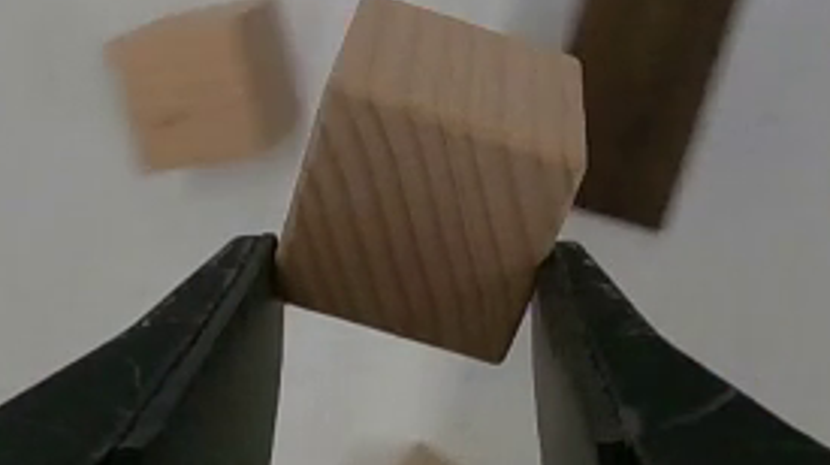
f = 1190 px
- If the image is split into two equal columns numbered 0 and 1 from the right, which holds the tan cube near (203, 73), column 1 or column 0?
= column 1
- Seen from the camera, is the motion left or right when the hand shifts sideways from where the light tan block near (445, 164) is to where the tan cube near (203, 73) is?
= left
